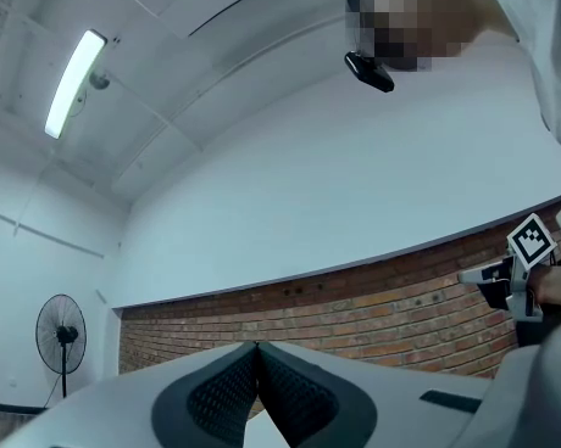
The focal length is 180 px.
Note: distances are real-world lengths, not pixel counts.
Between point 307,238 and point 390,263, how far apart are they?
1.410ft

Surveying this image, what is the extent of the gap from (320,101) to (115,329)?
324.1 centimetres

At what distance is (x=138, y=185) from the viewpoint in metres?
2.162

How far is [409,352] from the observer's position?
616 millimetres

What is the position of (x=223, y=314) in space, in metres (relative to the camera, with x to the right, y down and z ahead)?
(-0.364, 0.595, 1.071)

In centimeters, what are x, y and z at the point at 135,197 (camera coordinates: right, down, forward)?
(-216.5, -47.7, 232.0)

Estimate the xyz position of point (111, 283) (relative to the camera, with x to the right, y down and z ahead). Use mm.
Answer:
(-2187, 707, 1719)

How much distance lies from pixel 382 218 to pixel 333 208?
0.240 meters

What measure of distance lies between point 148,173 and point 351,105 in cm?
237.0

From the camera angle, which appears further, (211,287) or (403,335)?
(211,287)

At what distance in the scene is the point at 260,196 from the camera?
1198 mm

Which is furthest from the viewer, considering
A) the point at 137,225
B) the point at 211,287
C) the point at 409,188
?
the point at 137,225

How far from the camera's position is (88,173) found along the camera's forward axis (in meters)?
1.772

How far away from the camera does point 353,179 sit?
0.979 metres

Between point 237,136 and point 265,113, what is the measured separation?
0.350 metres

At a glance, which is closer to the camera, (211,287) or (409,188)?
(409,188)

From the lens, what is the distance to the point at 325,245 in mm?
875

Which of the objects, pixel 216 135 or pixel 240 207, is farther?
pixel 216 135

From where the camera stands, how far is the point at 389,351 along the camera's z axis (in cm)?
65.2

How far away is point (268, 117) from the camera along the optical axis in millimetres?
1622

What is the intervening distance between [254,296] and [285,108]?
5.207ft

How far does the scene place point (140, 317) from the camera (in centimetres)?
142.3

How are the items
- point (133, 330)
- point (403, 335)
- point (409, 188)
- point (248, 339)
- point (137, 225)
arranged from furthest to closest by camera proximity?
point (137, 225) → point (133, 330) → point (248, 339) → point (409, 188) → point (403, 335)
